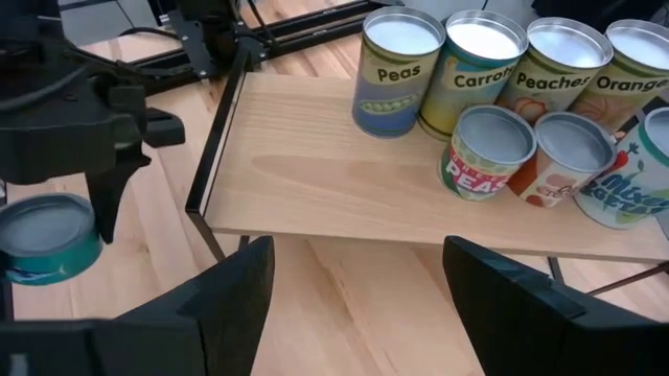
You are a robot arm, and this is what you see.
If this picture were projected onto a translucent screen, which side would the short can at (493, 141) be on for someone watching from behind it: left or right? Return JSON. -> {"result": "left"}
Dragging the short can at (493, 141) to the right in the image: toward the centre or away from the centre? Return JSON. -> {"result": "away from the centre"}
